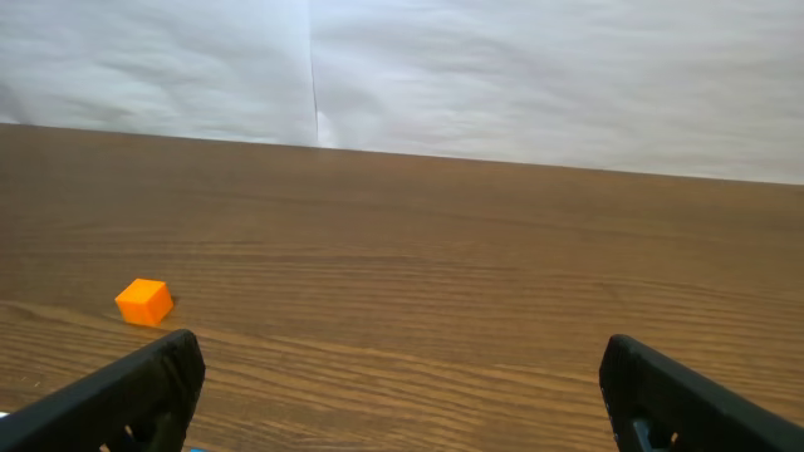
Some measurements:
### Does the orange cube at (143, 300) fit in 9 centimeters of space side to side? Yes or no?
Yes.

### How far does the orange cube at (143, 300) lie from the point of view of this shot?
About 32.2 centimeters.

